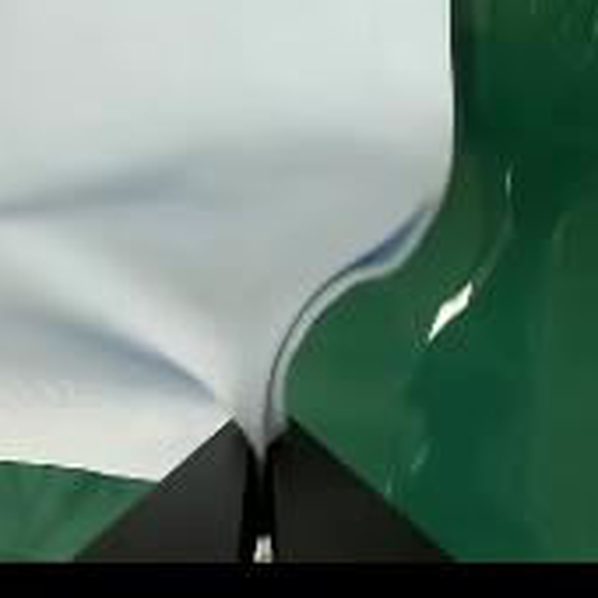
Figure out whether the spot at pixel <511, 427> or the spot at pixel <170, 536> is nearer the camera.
spot at pixel <170, 536>
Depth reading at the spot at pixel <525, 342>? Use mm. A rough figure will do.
313
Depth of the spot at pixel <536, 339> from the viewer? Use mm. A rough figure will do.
311
